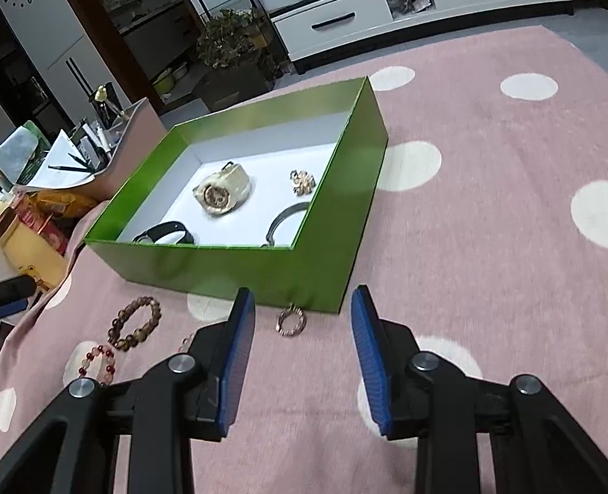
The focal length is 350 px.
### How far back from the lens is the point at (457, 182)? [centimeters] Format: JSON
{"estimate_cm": 26.4}

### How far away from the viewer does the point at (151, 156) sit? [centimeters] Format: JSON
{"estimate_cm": 40.1}

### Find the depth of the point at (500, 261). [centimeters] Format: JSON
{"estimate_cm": 20.7}

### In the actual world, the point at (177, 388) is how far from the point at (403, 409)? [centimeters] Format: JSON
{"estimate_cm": 5.1}

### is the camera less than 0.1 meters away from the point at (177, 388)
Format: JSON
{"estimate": true}

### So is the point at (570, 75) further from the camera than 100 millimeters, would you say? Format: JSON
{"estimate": true}

